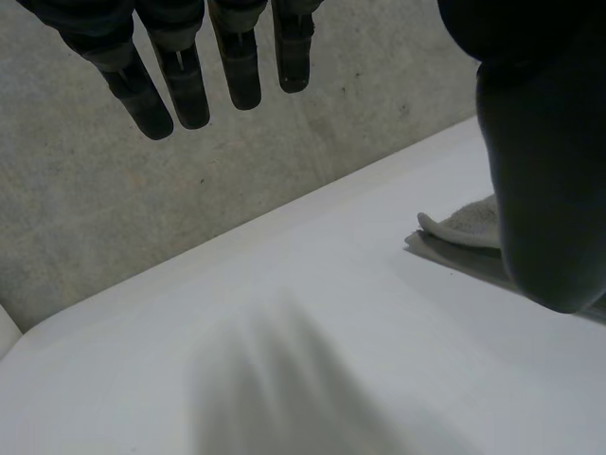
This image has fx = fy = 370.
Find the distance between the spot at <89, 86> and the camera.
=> 56.1 cm.
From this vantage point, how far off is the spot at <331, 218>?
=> 53.4 cm.
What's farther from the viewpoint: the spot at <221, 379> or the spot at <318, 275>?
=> The spot at <318, 275>.
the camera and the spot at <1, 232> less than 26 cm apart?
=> Nope.
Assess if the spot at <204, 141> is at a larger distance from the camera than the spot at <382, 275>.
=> Yep.
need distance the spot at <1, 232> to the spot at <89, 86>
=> 25.8 cm.
